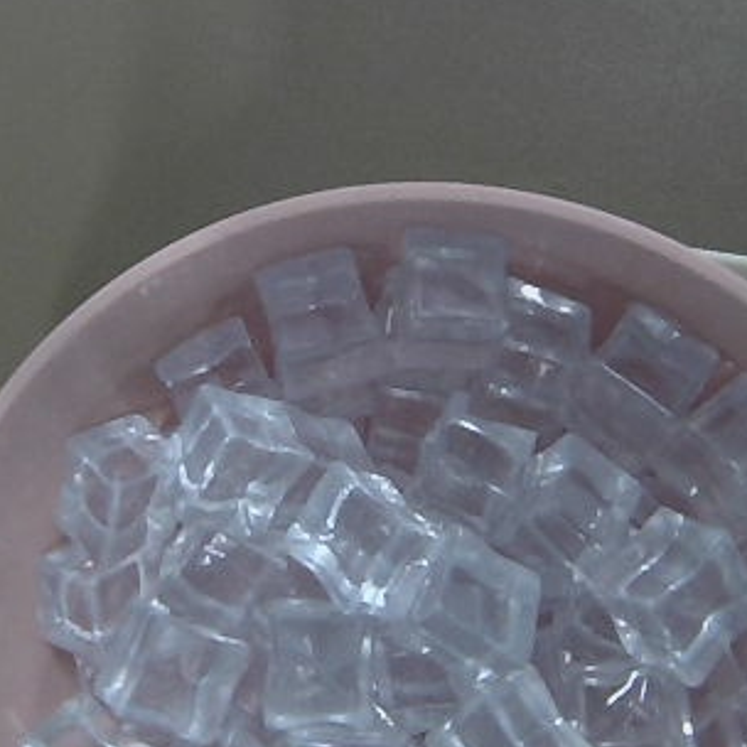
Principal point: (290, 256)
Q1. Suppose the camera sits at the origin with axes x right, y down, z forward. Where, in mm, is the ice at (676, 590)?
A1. (75, 65, 221)

